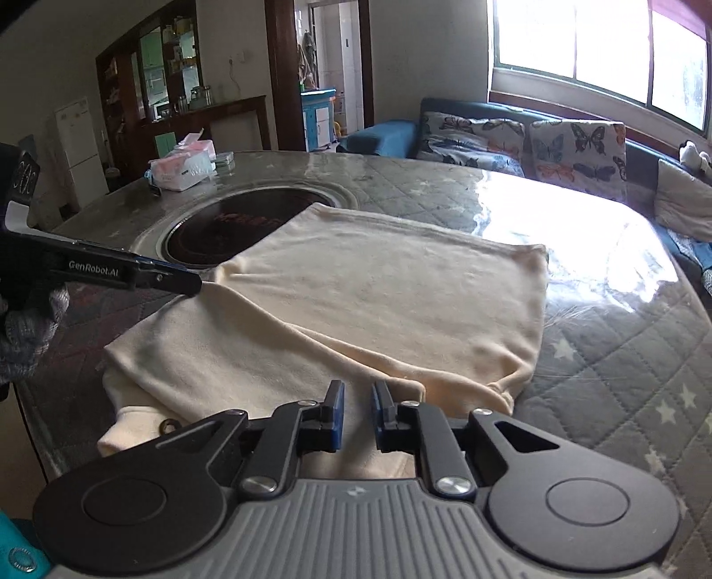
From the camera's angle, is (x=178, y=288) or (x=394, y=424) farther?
(x=178, y=288)

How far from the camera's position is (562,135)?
136.9cm

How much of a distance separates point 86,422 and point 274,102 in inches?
107.03

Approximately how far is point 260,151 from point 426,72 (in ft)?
5.263

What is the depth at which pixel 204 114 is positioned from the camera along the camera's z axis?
6.051ft

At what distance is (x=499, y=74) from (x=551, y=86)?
0.416 meters

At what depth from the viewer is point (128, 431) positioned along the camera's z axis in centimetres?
14.4

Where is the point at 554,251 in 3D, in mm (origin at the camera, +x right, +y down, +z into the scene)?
(221, -65, 317)

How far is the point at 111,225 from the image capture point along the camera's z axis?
0.469 meters

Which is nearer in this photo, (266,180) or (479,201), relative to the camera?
(479,201)

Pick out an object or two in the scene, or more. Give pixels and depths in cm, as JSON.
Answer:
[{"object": "hob", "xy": [223, 232], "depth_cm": 39.1}, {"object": "cloth", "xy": [378, 290], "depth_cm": 26.8}]

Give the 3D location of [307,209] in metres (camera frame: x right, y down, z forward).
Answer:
(-0.060, -0.126, 0.398)

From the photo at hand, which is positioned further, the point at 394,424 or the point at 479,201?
the point at 479,201

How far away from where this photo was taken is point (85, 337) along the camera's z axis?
239mm

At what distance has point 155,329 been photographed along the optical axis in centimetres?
21.4

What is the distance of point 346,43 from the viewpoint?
3.308m

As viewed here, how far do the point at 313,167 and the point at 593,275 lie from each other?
501mm

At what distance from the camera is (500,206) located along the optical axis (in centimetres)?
40.9
